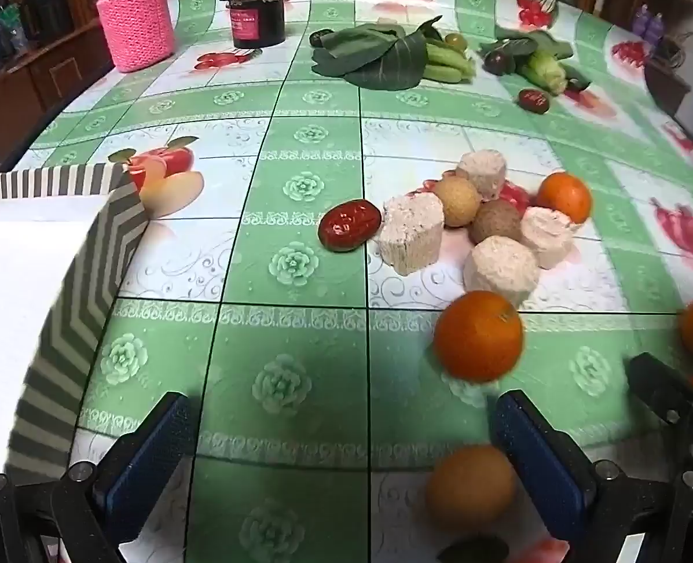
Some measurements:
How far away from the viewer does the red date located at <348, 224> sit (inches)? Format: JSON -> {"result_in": 5.6}
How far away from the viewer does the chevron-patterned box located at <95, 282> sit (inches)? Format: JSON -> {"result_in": 4.6}
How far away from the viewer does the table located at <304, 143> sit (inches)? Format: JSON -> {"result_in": 7.7}
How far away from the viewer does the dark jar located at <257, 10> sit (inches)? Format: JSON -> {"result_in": 10.6}
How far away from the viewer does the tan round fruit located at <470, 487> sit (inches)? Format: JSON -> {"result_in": 3.2}
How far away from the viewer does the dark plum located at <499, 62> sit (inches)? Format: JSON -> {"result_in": 10.9}
